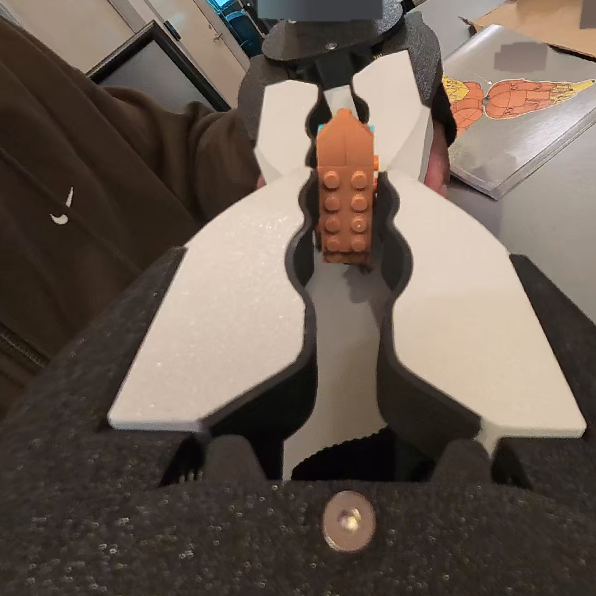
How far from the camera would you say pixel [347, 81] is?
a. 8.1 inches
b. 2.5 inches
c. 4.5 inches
a
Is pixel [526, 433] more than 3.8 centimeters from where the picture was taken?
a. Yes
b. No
a
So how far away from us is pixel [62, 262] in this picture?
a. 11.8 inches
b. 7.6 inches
a
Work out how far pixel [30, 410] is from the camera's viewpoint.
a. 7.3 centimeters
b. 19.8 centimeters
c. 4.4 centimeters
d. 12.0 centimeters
a
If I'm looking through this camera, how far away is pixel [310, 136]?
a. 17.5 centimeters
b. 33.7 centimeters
a
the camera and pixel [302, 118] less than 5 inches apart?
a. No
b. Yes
a
